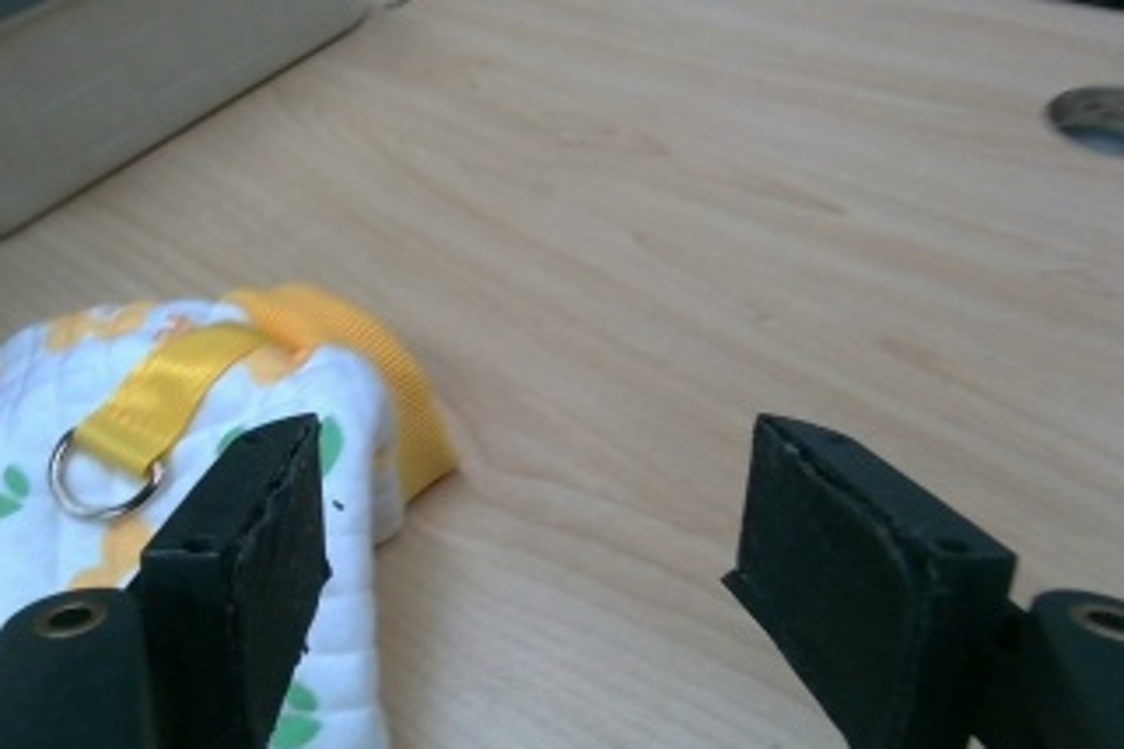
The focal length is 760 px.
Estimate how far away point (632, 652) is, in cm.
18.2
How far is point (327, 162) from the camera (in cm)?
32.4
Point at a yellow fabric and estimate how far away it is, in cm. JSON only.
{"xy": [131, 428], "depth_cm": 16.6}
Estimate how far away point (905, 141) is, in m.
0.29
